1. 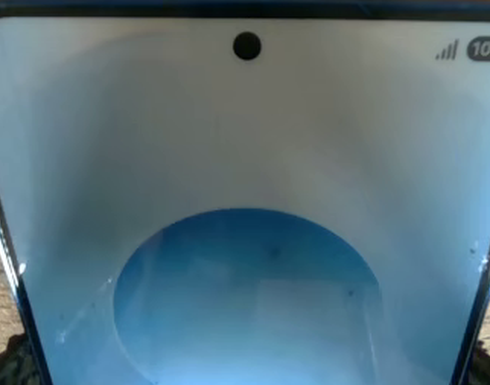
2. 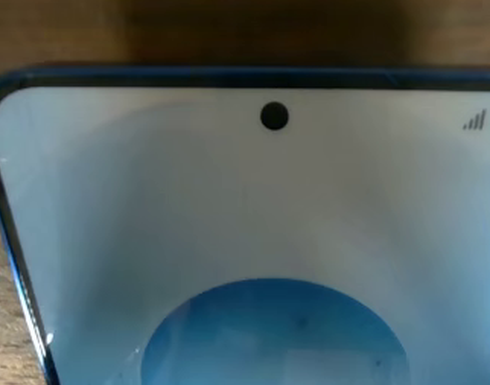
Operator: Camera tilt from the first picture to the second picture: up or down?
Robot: Up
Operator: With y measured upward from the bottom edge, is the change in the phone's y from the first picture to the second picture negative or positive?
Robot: Negative
